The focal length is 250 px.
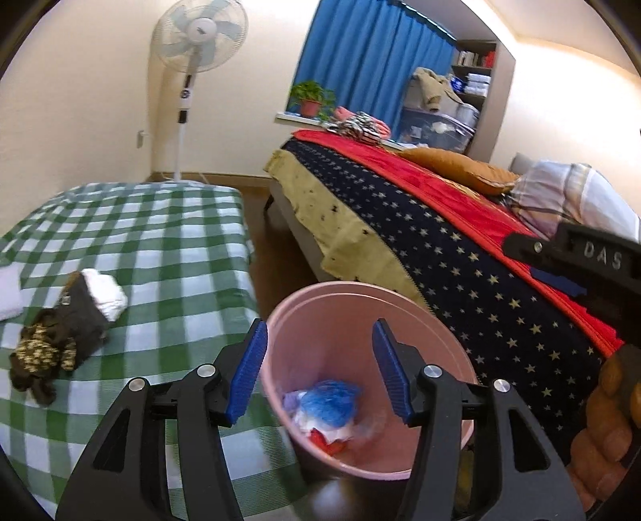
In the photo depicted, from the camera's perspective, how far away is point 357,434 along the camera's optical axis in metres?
0.34

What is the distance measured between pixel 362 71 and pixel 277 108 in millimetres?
1147

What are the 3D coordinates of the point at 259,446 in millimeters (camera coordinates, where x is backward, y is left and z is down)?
(-122, 39, 118)

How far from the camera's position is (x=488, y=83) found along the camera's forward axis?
5.091 feet

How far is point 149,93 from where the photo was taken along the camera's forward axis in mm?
784

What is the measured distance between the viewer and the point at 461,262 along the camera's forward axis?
28.0cm

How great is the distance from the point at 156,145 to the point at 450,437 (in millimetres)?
1614

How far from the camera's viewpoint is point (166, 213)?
0.34 m

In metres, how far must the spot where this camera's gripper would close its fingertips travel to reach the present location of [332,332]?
0.23

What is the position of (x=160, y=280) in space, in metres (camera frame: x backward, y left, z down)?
(-0.224, 0.171, 0.020)

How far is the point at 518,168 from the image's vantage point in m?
1.59

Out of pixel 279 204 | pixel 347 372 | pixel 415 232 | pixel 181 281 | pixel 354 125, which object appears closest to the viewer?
pixel 181 281

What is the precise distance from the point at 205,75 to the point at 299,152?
858 millimetres

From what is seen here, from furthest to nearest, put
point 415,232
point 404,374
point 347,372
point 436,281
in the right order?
point 347,372, point 415,232, point 436,281, point 404,374

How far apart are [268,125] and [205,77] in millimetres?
508

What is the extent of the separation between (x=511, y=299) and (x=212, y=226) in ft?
1.32

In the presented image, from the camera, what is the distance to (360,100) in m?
1.94

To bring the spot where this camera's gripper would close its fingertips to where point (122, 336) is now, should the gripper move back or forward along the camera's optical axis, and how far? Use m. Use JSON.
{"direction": "forward", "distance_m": 0.028}

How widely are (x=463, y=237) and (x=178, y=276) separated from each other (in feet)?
1.14

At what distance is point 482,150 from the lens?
1.97 metres

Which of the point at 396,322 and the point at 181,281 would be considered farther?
the point at 396,322

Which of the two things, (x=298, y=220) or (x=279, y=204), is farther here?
(x=279, y=204)

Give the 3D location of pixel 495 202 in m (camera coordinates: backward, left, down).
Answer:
(-0.811, -0.722, -0.247)

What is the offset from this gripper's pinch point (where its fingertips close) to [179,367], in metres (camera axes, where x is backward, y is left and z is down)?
(-0.025, 0.109, 0.046)

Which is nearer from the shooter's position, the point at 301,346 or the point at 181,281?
the point at 181,281

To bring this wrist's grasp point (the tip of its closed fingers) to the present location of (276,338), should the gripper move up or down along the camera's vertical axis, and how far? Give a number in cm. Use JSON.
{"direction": "down", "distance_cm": 4.1}

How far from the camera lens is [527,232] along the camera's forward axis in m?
0.46
